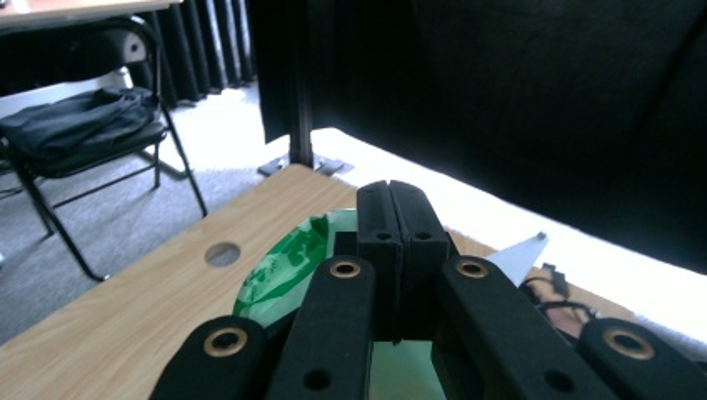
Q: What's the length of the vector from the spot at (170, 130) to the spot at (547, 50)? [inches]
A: 48.1 in
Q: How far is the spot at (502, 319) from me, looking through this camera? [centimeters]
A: 6.0 cm
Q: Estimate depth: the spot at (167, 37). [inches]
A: 78.4 in
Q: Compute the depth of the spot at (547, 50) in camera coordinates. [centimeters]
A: 106.4 cm
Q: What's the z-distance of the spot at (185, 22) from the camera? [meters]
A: 2.036 m
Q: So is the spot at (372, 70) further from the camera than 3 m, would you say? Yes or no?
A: No
